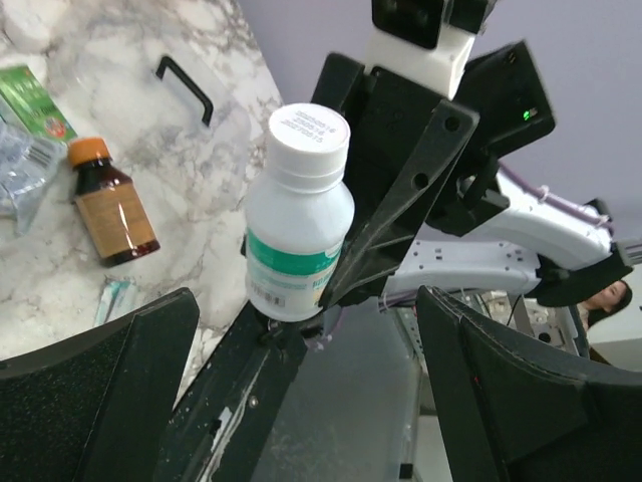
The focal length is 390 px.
**Measure the width of the bottle from the image. (Unit: cm) No need to be exact.**
Looks like 4 centimeters.

**hey which is further back, the green box or the bottle**
The green box is more distant.

**Using depth, how far is the orange cap seen at (88, 151) from the green box seen at (35, 100) in cm? No need to be exact.**
roughly 5 centimeters

